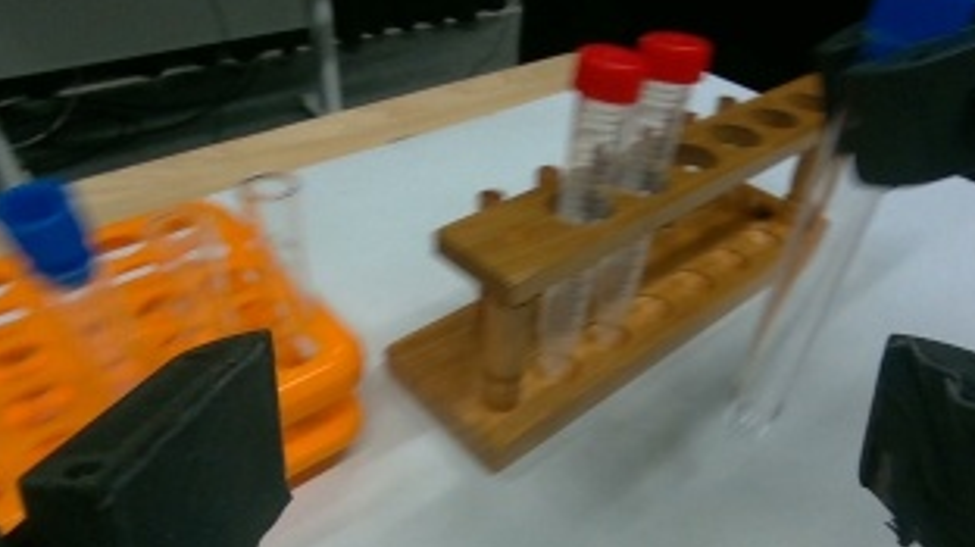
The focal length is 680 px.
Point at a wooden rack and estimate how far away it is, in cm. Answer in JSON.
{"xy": [714, 223], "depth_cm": 35.3}
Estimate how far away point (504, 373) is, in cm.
23.6
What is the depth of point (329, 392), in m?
0.21
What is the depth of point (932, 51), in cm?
11.6
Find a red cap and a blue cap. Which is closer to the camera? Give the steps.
Red cap: pixel (607, 76), depth ≈ 19.0 cm
Blue cap: pixel (39, 217), depth ≈ 14.0 cm
Compare the depths: 14.0 < 19.0
Closer: blue cap
